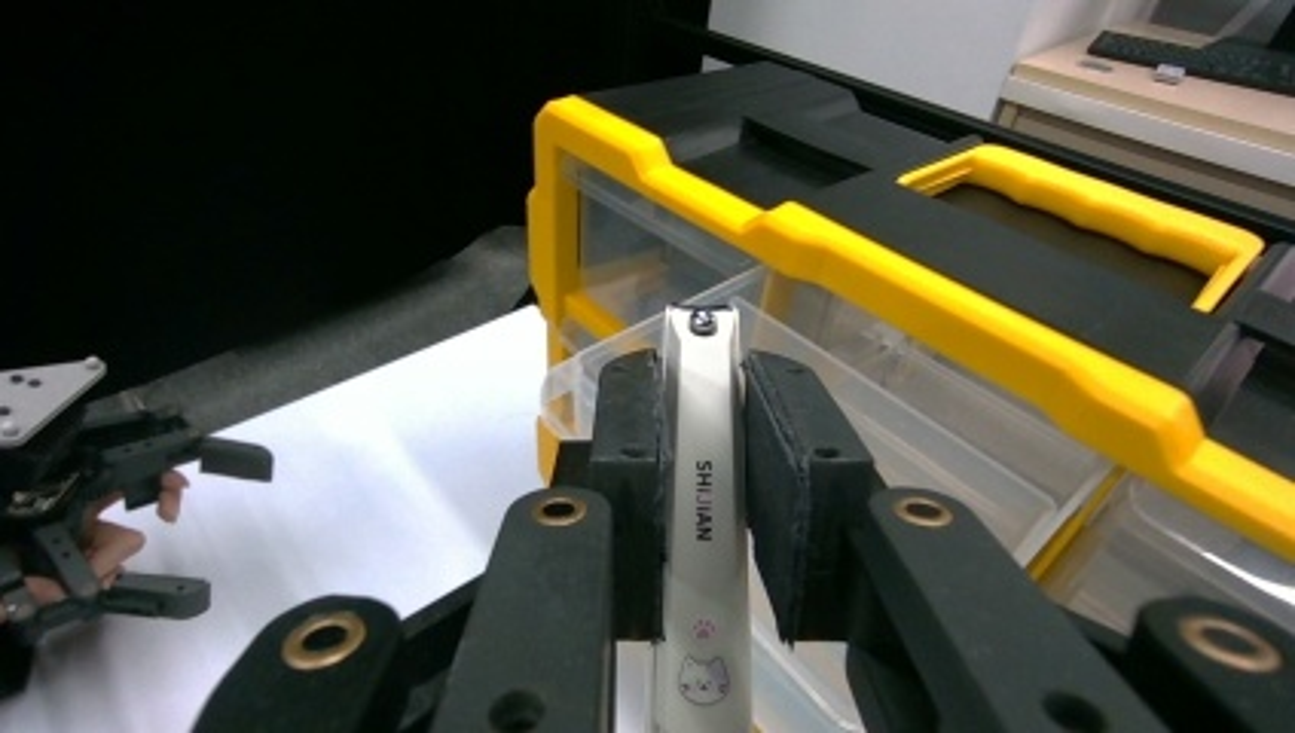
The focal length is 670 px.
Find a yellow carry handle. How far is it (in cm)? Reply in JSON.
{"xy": [1067, 196], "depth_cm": 26.8}
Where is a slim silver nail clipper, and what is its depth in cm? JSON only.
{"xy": [704, 505], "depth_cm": 8.2}
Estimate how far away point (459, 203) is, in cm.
163.9
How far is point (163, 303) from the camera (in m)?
1.292
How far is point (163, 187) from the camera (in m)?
1.176
